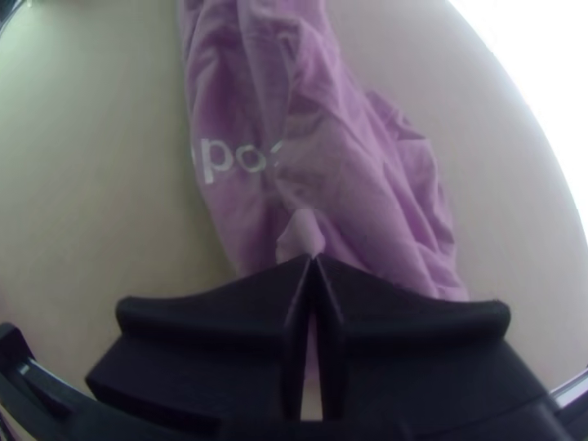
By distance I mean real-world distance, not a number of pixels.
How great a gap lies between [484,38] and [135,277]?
0.579 meters

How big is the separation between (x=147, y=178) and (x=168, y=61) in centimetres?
10.4

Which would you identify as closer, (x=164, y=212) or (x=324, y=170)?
(x=324, y=170)

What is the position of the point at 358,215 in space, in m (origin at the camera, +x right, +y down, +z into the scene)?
(0.029, -0.002, 0.123)

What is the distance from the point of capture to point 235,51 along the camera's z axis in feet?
0.550

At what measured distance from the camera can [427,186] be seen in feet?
0.577

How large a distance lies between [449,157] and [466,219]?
5.9 cm

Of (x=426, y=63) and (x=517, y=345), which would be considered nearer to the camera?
(x=517, y=345)

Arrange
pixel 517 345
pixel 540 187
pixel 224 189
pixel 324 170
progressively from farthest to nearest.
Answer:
pixel 540 187
pixel 517 345
pixel 224 189
pixel 324 170

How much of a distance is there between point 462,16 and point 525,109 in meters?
0.208

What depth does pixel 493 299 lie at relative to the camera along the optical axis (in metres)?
0.196

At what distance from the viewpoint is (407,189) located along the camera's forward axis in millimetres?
146

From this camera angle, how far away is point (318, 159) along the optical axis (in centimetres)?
13.0

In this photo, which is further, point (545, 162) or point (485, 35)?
point (485, 35)

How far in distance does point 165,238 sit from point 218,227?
4.1 centimetres

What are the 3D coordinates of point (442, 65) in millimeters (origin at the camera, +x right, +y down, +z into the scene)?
(174, -180, 261)

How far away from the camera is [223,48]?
16.6 cm

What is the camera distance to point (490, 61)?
0.303 m

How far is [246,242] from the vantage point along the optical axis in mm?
143

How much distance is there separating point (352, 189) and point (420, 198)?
76 mm

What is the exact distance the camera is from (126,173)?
0.161m

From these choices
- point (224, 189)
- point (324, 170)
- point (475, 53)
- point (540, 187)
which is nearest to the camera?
point (324, 170)

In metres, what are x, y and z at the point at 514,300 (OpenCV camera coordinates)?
(0.207, 0.086, 0.200)
